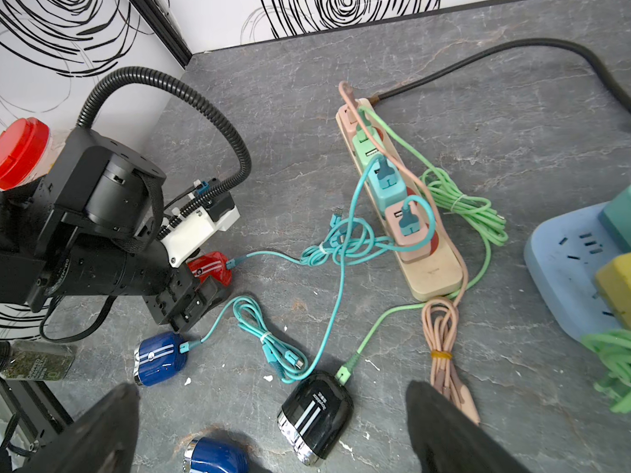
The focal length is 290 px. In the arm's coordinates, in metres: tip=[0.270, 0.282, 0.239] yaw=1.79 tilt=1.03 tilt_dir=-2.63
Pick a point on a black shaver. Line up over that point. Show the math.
Black shaver: pixel (317, 410)
Spot straight below the gripper: (379, 401)
Gap right in the picture ≈ -0.052 m
Gap up in the picture ≈ -0.008 m
Picture right, in the arm's axes = (cos(yaw), sin(yaw)) = (cos(1.79), sin(1.79)) = (-0.217, 0.976)
Picture up, in the arm's axes = (-sin(yaw), cos(yaw)) = (-0.976, -0.217)
Move = gap right * picture right + gap up * picture up = -0.052 * (-0.217, 0.976) + (-0.008) * (-0.976, -0.217) = (0.019, -0.049) m
Target = tip + move = (0.270, 0.282) + (0.019, -0.049) = (0.289, 0.233) m
Distance to move = sqrt(0.019^2 + (-0.049)^2) = 0.053 m
Lined up before the move (within 0.02 m)? 0.053 >= 0.02, so no
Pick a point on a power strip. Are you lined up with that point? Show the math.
Power strip: pixel (437, 278)
Spot straight below the gripper: (379, 401)
Gap right in the picture ≈ 0.071 m
Gap up in the picture ≈ 0.093 m
Picture right, in the arm's axes = (cos(yaw), sin(yaw)) = (cos(1.79), sin(1.79)) = (-0.217, 0.976)
Picture up, in the arm's axes = (-sin(yaw), cos(yaw)) = (-0.976, -0.217)
Move = gap right * picture right + gap up * picture up = 0.071 * (-0.217, 0.976) + 0.093 * (-0.976, -0.217) = (-0.106, 0.049) m
Target = tip + move = (0.270, 0.282) + (-0.106, 0.049) = (0.164, 0.331) m
Distance to move = sqrt((-0.106)^2 + 0.049^2) = 0.117 m
Lined up (within 0.02 m)? 0.117 >= 0.02, so no
